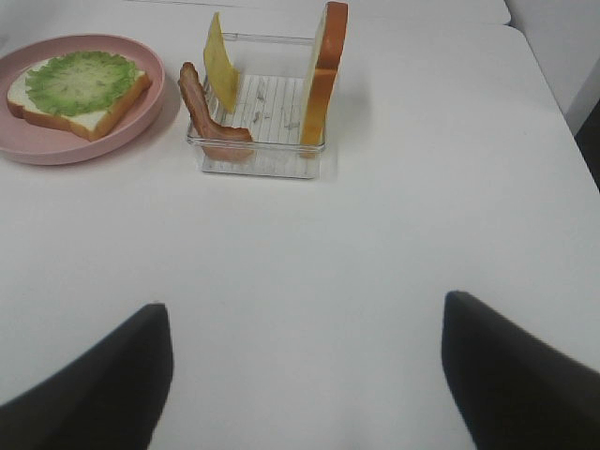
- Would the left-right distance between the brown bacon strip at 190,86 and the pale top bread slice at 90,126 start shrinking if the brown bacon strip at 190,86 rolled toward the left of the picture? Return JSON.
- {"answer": "yes"}
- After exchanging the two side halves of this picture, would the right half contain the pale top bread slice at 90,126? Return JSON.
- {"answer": "yes"}
